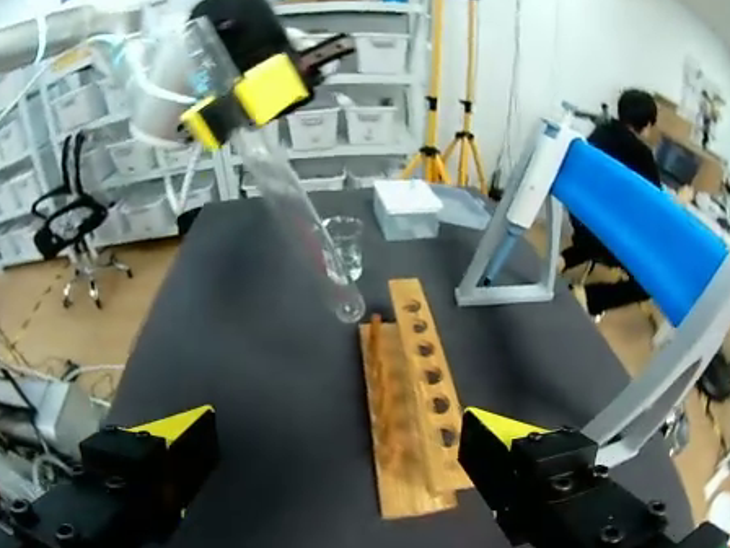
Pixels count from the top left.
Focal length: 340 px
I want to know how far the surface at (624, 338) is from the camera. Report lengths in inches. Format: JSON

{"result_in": 56.3}

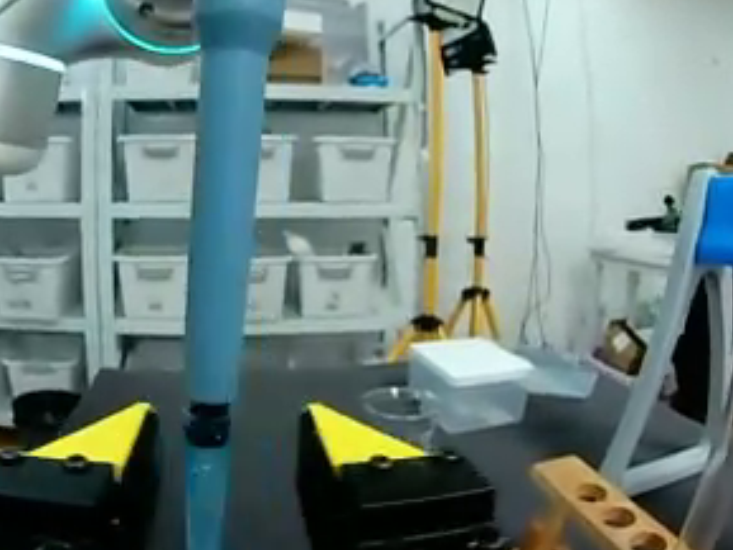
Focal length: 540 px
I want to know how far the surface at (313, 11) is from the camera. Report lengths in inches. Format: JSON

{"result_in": 88.3}

